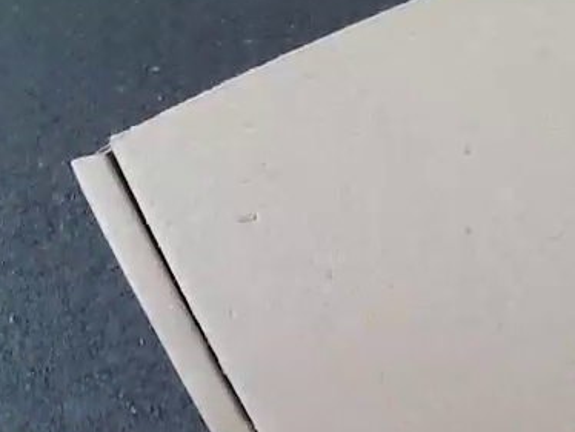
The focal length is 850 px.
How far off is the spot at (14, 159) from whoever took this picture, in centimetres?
Maybe 24.0 cm.
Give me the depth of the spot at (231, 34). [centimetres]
25.1 cm, roughly.
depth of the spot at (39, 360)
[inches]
I'd estimate 8.6 in.
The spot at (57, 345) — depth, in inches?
Its depth is about 8.6 in.
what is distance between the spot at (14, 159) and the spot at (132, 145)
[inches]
approx 4.1 in
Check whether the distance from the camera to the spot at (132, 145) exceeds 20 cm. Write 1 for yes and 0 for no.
0
